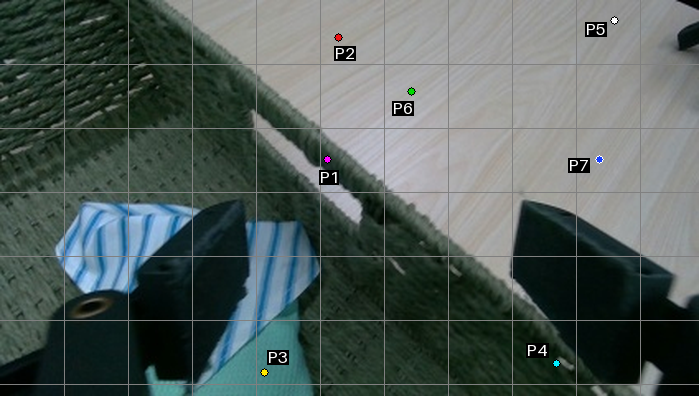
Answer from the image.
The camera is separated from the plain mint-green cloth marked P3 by 7.3 in.
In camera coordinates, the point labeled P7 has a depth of 11.9 in.
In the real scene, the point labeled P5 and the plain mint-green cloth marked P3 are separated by 20.3 in, point to point.
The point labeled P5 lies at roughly 16.3 in from the camera.
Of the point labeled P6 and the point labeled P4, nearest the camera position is the point labeled P4.
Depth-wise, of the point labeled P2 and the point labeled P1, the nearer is the point labeled P1.
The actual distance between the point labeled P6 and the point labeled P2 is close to 3.9 in.
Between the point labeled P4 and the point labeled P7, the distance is 10.2 in.
